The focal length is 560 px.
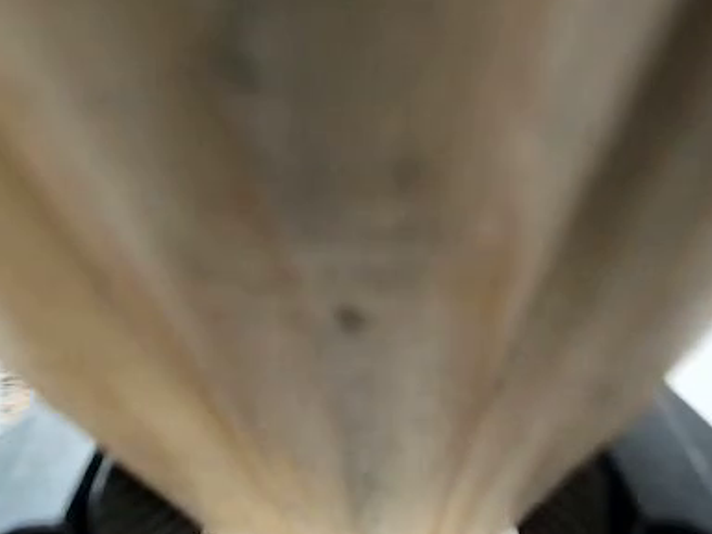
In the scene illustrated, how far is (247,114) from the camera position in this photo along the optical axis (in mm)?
36

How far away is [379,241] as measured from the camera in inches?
1.52

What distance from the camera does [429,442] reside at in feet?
0.158

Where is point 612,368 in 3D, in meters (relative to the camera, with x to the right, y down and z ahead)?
(0.021, 0.008, 0.047)

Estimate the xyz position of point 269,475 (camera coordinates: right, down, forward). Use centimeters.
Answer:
(-0.8, 1.9, 5.2)

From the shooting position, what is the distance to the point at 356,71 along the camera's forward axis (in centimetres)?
3.4

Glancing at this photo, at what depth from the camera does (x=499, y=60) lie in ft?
0.111

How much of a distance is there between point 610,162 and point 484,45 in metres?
0.012

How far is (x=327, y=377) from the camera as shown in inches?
1.76

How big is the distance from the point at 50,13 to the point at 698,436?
0.063 meters

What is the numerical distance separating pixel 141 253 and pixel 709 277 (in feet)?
0.138

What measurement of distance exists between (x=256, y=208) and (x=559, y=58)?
0.022m

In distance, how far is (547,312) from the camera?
0.042 metres

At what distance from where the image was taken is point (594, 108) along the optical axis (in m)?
0.035

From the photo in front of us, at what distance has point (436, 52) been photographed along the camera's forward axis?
3.4 centimetres

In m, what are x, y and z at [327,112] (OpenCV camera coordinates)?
(-0.002, -0.010, 0.035)

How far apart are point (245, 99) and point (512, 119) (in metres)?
0.017
